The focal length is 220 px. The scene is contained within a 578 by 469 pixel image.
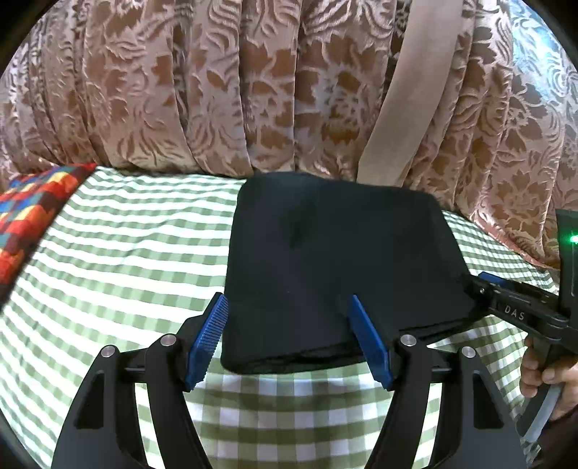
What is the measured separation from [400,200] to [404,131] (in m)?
0.130

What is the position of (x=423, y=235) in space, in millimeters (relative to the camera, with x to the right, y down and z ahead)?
(156, -7, 226)

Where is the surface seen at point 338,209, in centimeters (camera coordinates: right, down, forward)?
(5.3, -3.5, 23.4)

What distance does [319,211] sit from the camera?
228 mm

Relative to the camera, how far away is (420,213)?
25.1 cm

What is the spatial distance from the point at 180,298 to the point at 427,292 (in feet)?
0.771

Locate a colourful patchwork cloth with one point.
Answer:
[33,209]

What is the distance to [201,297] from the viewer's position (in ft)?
0.657

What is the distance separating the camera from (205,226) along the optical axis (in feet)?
0.897

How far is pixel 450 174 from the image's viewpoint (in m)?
0.356

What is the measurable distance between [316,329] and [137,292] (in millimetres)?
184

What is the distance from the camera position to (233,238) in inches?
8.05

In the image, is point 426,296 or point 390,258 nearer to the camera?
point 426,296

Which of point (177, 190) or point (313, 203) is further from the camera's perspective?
point (177, 190)

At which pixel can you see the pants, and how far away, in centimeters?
(336, 260), 18.7 centimeters

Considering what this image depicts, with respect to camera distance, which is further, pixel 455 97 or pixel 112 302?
pixel 455 97

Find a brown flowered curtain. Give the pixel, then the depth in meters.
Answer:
(217, 90), 0.250 meters

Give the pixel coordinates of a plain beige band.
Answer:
(408, 87)

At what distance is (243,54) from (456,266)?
0.375 m

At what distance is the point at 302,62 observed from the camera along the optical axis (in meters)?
0.219

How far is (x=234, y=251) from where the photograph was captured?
19.1 centimetres
